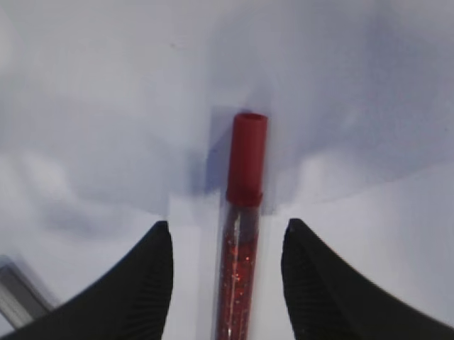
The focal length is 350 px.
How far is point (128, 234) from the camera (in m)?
0.15
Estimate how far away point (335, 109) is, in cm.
12.8
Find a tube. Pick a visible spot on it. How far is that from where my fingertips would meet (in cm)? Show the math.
Where the fingertips would meet: pixel (225, 229), depth ~ 12.1 cm
Tube: pixel (238, 275), depth ~ 14.0 cm
Forward = object depth - fingertip depth = 14.0 - 12.1 = 1.9 cm
Right of the fingertips ~ 0.5 cm
Down from the fingertips ~ 2.3 cm
Total distance = sqrt(forward**2 + right**2 + down**2) = sqrt(1.9**2 + 0.5**2 + 2.3**2) = 3.0 cm
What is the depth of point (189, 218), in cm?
14.5
